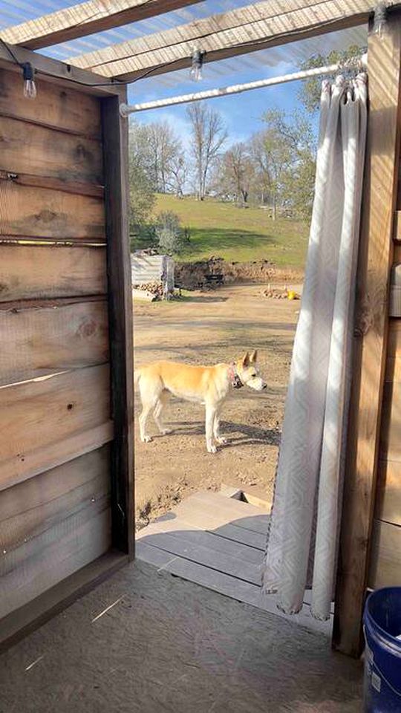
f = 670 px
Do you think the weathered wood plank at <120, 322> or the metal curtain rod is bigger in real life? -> The weathered wood plank.
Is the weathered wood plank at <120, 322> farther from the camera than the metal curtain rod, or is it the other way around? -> The weathered wood plank.
